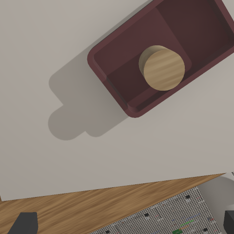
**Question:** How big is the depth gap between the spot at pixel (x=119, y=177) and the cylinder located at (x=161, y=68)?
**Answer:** 10.7 cm

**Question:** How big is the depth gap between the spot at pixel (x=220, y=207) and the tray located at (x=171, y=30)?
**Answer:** 25.7 cm

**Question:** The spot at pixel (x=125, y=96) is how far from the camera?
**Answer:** 34.7 cm

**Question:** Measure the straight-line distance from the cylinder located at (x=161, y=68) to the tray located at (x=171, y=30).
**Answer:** 6.8 cm

